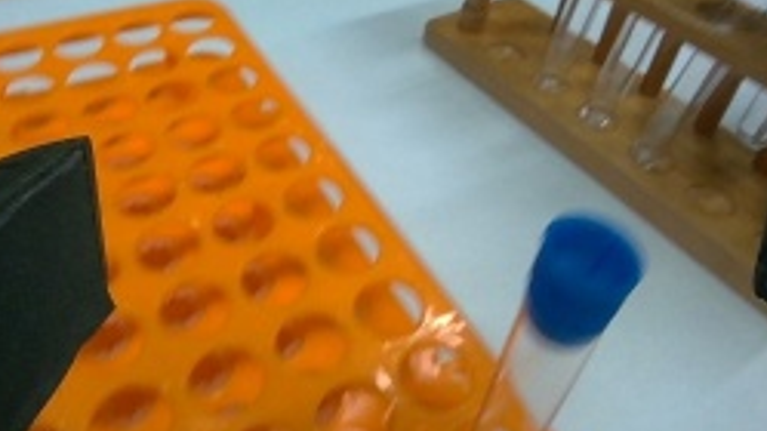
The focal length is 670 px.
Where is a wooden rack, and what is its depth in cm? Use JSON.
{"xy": [703, 195], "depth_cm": 27.1}
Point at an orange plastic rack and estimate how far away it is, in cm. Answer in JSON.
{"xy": [272, 386], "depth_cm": 15.8}
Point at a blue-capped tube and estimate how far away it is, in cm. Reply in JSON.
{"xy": [586, 272], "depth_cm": 10.3}
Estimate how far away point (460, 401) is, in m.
0.160
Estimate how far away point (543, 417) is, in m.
0.127
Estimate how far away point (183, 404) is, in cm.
15.3
